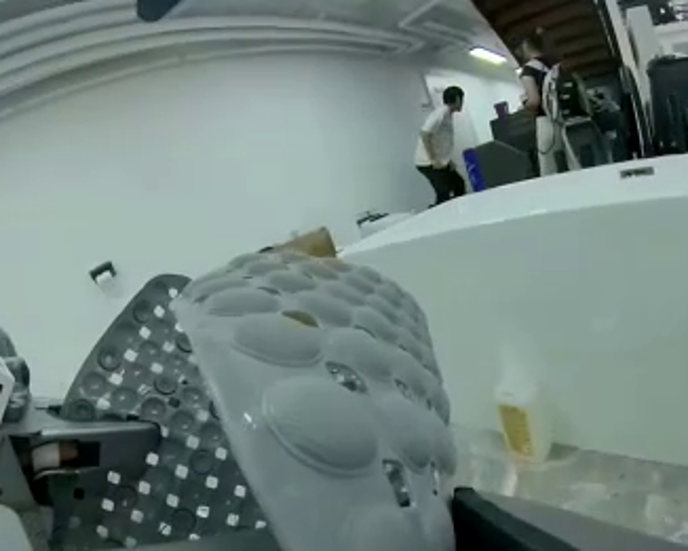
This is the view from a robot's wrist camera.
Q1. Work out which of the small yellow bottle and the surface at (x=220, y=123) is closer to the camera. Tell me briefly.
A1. The small yellow bottle, it seems.

